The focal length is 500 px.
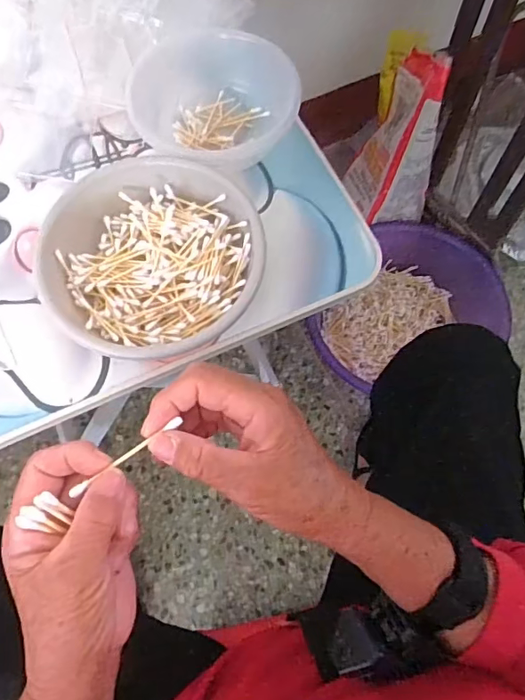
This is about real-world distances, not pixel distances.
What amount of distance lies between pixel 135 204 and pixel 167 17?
0.264 m

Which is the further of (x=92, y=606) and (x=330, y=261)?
(x=330, y=261)

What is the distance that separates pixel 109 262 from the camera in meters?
0.449

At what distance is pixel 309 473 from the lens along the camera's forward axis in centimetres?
25.9

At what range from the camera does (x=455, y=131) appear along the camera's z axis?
33.63 inches

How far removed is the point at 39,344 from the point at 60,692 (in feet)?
0.971

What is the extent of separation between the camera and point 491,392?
1.654 feet

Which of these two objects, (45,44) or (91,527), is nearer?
(91,527)

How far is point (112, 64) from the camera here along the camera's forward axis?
55.2 centimetres

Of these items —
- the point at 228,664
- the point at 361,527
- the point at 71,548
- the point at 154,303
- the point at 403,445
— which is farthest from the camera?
the point at 403,445

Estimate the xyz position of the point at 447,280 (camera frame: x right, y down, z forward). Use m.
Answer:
(0.370, -0.138, 1.003)

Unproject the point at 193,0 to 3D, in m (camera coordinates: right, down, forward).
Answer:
(-0.081, -0.412, 0.590)

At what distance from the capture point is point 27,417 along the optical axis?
0.440 metres

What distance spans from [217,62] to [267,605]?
31.32 inches

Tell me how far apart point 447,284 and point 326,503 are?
841 mm

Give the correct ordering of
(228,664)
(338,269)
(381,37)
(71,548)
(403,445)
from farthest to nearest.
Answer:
1. (381,37)
2. (403,445)
3. (338,269)
4. (228,664)
5. (71,548)

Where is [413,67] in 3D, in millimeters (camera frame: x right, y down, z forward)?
(239, -448, 792)

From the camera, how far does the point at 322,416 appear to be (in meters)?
0.963

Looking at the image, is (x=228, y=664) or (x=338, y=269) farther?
(x=338, y=269)

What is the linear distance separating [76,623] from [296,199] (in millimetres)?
414

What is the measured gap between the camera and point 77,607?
9.48 inches

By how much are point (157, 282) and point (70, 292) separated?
0.077m

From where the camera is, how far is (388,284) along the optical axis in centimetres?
100.6
